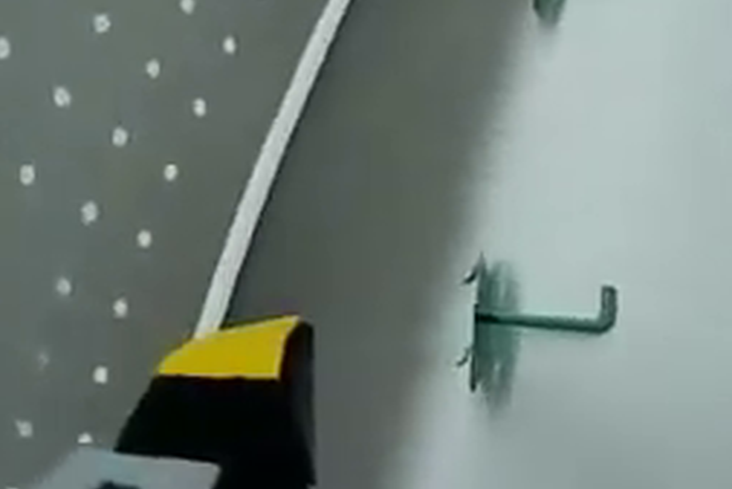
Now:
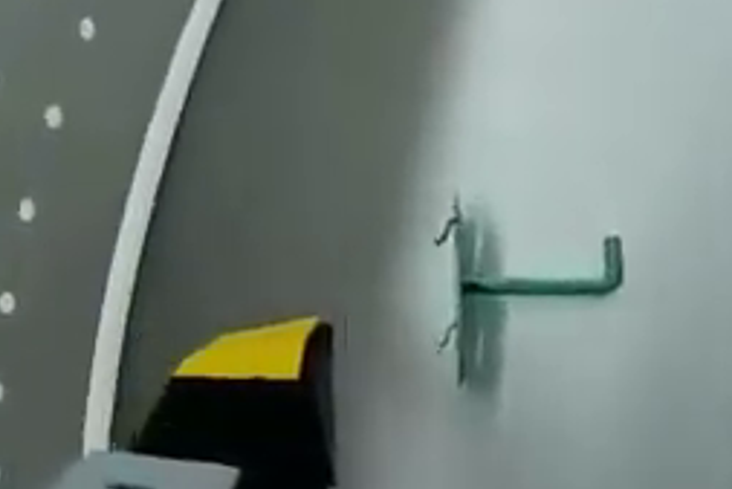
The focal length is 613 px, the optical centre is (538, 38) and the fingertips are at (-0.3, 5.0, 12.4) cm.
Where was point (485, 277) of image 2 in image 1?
[500, 311]
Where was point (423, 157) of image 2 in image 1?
[458, 227]
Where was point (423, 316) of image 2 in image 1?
[449, 351]
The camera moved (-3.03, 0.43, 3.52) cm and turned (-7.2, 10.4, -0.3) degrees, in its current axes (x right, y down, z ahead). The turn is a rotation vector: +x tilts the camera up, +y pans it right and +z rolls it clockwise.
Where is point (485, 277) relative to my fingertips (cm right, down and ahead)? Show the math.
Match in image 1: (500, 311)
Lens distortion: significant, but it mostly cancels in the depth
Without the rotation = (500, 311) rotated by (7.2, -10.4, 0.3) degrees = (389, 229)
Disparity in x = 389 - 485 = -96 px
Pixels from centre = 389 - 538 = -149 px
Depth = (focal length · move right - pixels from centre · move ahead) / disparity = (613 · (-3.03) - (-149) · 3.52) / (-96) = (-1857.39 - (-524.48)) / (-96) = -1332.91 / (-96) = 13.9 cm
Right of the camera ≈ -1.3 cm
Down from the camera ≈ 5.8 cm
Offset = (right, down, depth) - fingertips = (-1.3, 5.8, 13.9) - (-0.3, 5.0, 12.4) = (-1.0, 0.8, 1.5) cm
Between the fingers? no
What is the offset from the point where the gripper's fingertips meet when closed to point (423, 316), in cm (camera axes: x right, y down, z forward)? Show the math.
Match in image 1: (449, 351)
Lens distortion: significant, but it mostly cancels in the depth
Without the rotation = (449, 351) rotated by (7.2, -10.4, 0.3) degrees = (338, 269)
Disparity in x = 338 - 423 = -85 px
Pixels from centre = 338 - 538 = -200 px
Depth = (focal length · move right - pixels from centre · move ahead) / disparity = (613 · (-3.03) - (-200) · 3.52) / (-85) = (-1857.39 - (-704)) / (-85) = -1153.39 / (-85) = 13.6 cm
Right of the camera ≈ -2.8 cm
Down from the camera ≈ 6.8 cm
Offset = (right, down, depth) - fingertips = (-2.8, 6.8, 13.6) - (-0.3, 5.0, 12.4) = (-2.5, 1.8, 1.2) cm
Between the fingers? maybe
